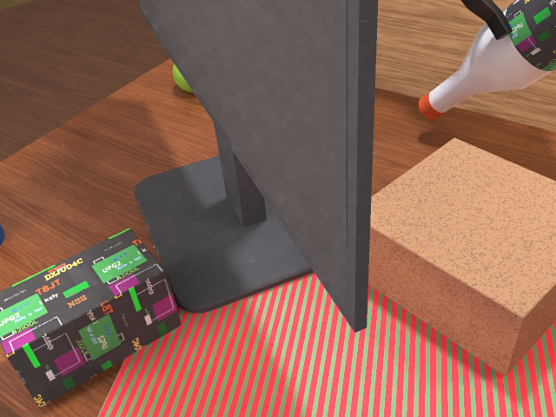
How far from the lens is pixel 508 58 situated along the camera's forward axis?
55.0cm

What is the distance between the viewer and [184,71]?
580 mm

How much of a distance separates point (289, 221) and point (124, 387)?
0.680 ft

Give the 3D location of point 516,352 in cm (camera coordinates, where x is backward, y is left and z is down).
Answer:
(-44.2, -18.1, 10.9)

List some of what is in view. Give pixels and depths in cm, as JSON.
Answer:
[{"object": "monitor", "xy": [285, 138], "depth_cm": 34.4}, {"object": "bottle", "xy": [501, 58], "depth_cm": 55.4}, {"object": "box", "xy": [85, 315], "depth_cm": 44.5}]

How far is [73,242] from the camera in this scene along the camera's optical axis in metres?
0.614

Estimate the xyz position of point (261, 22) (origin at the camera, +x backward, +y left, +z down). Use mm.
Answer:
(-319, 9, -102)

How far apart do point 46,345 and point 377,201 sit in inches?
11.54

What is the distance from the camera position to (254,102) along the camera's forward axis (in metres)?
0.381

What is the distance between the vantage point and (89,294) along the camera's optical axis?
1.503 ft

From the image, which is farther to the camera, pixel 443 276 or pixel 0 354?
pixel 0 354

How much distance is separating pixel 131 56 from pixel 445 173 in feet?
7.452

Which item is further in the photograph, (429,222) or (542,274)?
(429,222)

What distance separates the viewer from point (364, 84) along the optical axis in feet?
0.774

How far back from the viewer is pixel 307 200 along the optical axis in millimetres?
342

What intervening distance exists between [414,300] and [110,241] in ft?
0.871

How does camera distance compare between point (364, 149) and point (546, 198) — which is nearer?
point (364, 149)

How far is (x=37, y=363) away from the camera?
440mm
